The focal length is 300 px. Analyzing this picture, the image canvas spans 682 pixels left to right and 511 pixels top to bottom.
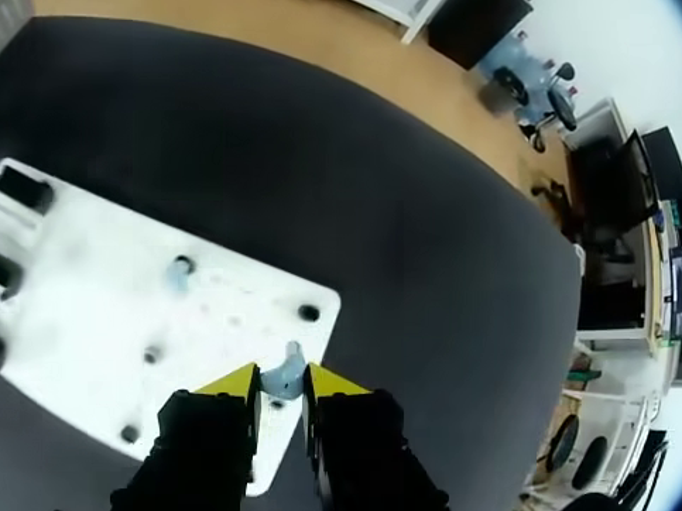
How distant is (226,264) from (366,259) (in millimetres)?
96

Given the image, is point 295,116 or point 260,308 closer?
point 260,308

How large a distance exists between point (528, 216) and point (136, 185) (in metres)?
0.380

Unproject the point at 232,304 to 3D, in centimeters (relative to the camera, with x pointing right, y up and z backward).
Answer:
(-6.5, -3.0, -17.1)

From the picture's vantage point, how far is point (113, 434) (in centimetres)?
12.7

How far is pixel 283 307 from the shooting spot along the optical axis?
18.2 centimetres

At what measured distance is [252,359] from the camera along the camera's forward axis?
0.170 meters

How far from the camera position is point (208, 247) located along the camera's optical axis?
0.560 ft

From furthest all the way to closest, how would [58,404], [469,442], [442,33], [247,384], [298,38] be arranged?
1. [442,33]
2. [298,38]
3. [469,442]
4. [58,404]
5. [247,384]

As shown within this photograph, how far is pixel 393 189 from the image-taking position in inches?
9.05

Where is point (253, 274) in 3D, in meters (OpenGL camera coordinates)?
(-0.054, -0.012, -0.178)

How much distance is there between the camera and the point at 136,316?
0.483ft

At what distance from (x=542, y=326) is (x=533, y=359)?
39 millimetres

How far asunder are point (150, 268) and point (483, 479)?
14.46 inches

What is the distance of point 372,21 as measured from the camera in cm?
132.5

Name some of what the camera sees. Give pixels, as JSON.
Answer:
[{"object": "earbud", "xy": [281, 376]}]

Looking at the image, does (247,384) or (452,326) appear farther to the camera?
(452,326)

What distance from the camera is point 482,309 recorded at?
24.6 cm
